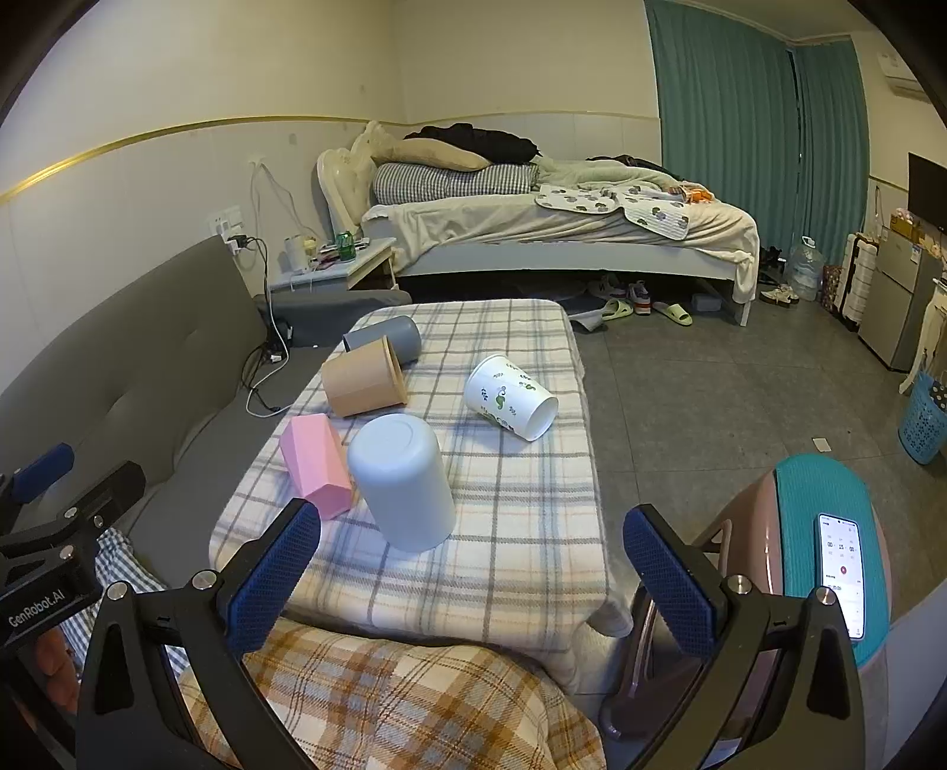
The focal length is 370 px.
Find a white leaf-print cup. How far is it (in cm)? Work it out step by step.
Position in the image: (511, 404)
Edge pixels: (472, 370), (547, 429)
Apparent span = sqrt((547 - 472)**2 + (429 - 370)**2) = 95 px
Actual span ~ 10.2 cm
Distance = focal length * actual span / apparent span = 370 * 10.2 / 95 = 39.7 cm
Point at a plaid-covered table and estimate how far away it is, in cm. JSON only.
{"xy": [533, 551], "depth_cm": 27.9}
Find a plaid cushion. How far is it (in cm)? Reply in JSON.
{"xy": [385, 699], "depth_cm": 16.7}
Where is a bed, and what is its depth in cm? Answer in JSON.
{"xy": [563, 231], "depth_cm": 147.1}
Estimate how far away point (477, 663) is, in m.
0.199
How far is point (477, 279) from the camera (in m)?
2.050
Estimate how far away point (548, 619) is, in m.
0.230
